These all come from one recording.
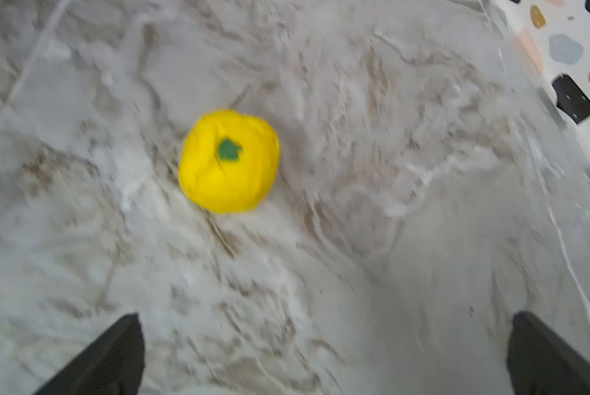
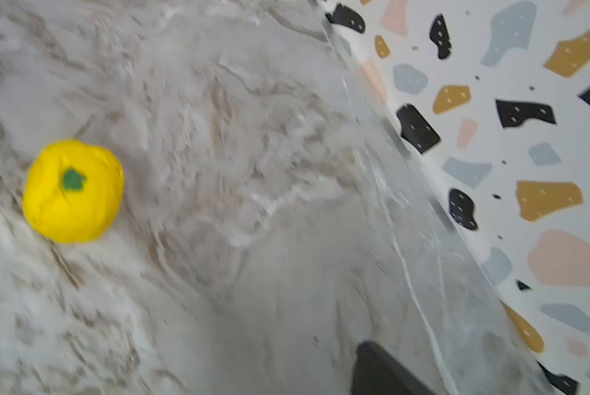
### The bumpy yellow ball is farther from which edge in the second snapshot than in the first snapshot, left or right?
right

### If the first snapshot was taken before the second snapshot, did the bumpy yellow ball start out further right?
yes

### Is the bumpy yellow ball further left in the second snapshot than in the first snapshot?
yes

